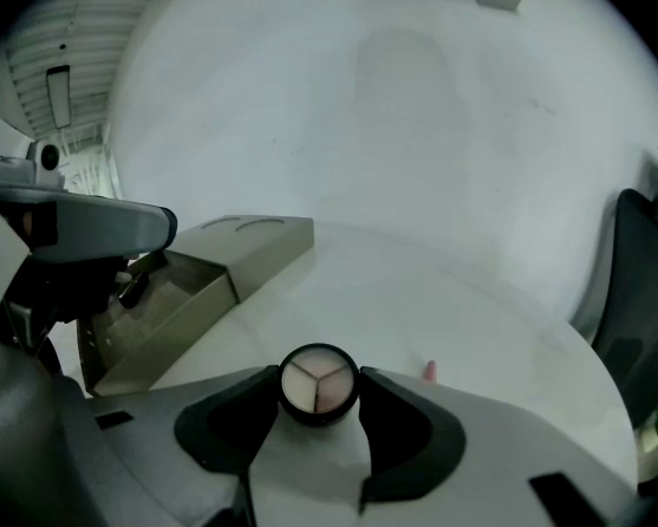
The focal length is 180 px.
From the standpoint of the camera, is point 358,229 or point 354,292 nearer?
point 354,292

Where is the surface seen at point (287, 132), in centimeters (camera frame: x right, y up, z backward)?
(-9.8, 32.4, -38.0)

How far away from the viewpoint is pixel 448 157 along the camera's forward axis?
0.918ft

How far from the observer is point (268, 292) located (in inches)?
7.90

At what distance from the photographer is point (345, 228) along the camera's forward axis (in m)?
0.41

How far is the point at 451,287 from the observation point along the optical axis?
0.22m

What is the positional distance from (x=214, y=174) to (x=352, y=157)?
49.7 cm

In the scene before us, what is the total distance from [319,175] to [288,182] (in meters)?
0.09

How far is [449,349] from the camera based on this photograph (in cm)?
13.4

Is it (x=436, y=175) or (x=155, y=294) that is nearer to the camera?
(x=155, y=294)

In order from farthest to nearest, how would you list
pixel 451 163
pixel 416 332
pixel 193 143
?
1. pixel 193 143
2. pixel 451 163
3. pixel 416 332

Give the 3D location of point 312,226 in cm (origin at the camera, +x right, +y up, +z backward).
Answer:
(-2.7, 6.2, -29.3)

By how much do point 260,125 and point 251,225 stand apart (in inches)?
12.84

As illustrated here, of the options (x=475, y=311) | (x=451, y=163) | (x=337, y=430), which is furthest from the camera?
(x=451, y=163)

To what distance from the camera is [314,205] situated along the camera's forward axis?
0.44m

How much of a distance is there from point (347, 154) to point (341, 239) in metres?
0.19

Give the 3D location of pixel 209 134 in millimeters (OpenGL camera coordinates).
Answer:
(-400, 452, -464)

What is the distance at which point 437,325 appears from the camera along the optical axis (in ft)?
0.52

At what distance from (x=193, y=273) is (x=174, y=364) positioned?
5.47 inches

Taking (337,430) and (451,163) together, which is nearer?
(337,430)

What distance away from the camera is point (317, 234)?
14.49 inches

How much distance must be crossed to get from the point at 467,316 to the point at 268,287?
23.7cm

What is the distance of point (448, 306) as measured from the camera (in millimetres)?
184
